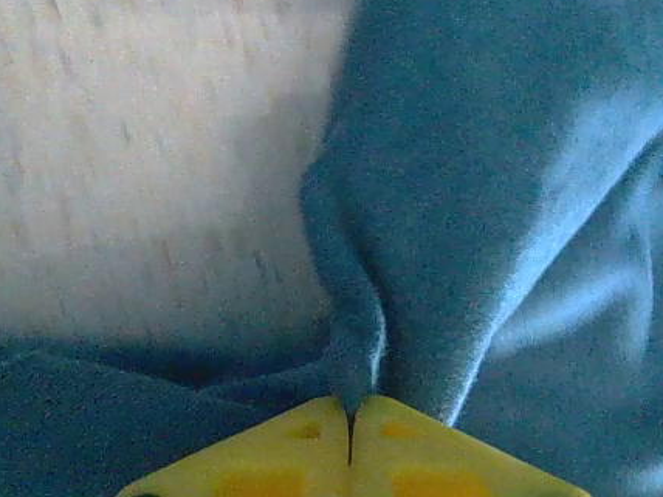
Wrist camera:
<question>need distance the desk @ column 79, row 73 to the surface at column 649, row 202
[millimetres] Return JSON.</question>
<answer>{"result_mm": 135}</answer>
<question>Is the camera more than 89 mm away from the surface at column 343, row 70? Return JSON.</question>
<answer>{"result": true}</answer>
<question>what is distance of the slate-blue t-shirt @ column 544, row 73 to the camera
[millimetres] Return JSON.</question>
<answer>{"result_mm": 128}</answer>
